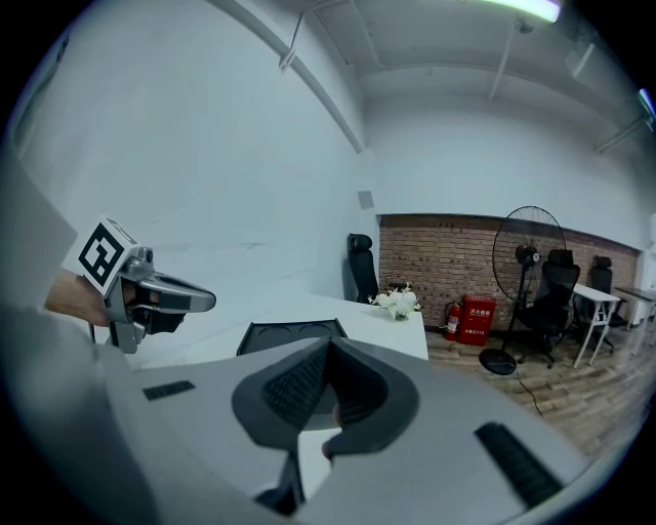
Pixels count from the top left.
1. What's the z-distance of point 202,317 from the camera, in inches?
Roughly 15.3 in from the viewpoint.
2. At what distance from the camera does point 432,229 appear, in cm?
Approximately 163.6 cm.
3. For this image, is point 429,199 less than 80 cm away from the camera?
No.
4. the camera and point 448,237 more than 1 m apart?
Yes.
